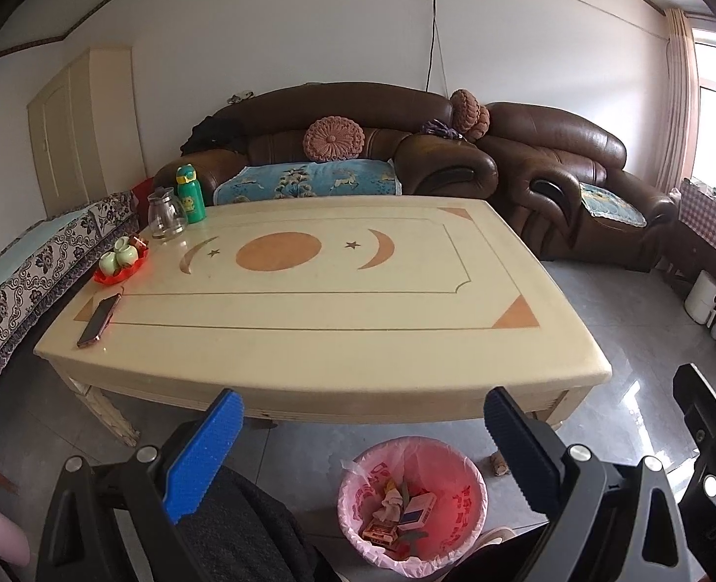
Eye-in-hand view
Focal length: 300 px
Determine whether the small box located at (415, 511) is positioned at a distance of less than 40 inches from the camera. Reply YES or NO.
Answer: YES
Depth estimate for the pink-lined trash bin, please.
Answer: approx. 14.1 inches
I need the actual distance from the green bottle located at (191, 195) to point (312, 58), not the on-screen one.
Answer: approx. 60.9 inches
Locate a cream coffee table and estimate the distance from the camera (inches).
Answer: (317, 347), 17.6 inches
